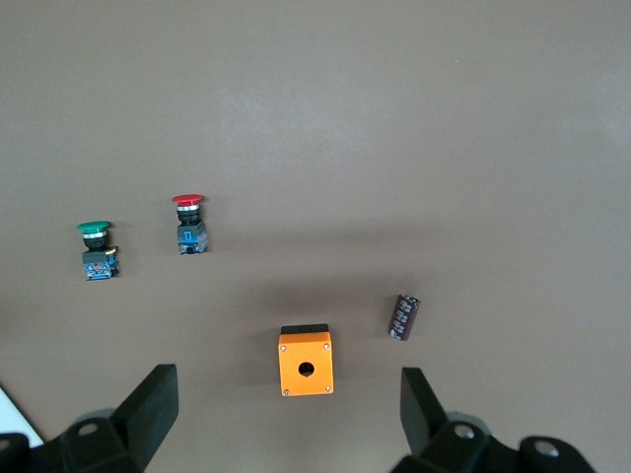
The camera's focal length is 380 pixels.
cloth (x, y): no cloth visible
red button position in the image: (x=187, y=222)
